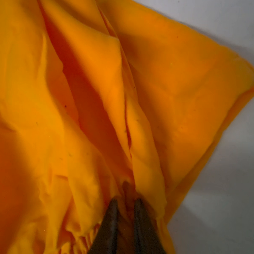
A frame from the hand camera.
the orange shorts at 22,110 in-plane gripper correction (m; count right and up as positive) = -0.081, +0.046
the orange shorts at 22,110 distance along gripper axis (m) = 0.045
